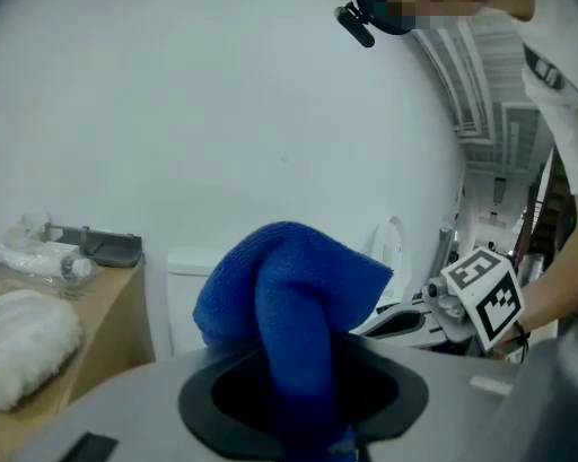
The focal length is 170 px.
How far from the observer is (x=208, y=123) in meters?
0.464

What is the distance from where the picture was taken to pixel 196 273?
325mm

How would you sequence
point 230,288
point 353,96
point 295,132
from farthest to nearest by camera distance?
point 353,96, point 295,132, point 230,288

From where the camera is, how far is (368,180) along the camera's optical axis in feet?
2.696

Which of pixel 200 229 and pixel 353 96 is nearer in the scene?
pixel 200 229

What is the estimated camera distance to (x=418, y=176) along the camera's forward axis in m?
1.094

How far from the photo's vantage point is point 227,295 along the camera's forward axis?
3.53 inches

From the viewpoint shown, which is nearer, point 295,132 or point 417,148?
point 295,132

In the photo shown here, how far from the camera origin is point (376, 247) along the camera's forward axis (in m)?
0.842

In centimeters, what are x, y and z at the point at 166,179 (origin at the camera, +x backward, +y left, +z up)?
(-43.9, 35.7, 15.9)

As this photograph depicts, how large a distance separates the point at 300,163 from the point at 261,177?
168 mm

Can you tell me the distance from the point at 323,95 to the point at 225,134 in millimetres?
450

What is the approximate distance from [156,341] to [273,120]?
2.972 ft

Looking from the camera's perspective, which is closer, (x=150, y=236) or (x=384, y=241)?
(x=150, y=236)

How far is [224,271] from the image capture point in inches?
3.64

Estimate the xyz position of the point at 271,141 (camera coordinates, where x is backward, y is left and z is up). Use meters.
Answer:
(-0.566, 0.062, 0.311)

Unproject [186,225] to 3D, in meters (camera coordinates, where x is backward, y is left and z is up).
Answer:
(-0.488, 0.315, 0.022)

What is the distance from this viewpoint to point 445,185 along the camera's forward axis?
57.66 inches

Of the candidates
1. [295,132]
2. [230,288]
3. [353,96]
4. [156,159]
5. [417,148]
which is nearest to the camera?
[230,288]

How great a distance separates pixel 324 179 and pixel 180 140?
1.754ft

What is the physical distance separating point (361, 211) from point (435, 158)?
1197 mm

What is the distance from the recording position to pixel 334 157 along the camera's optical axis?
27.53 inches

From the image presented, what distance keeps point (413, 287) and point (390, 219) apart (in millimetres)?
1085
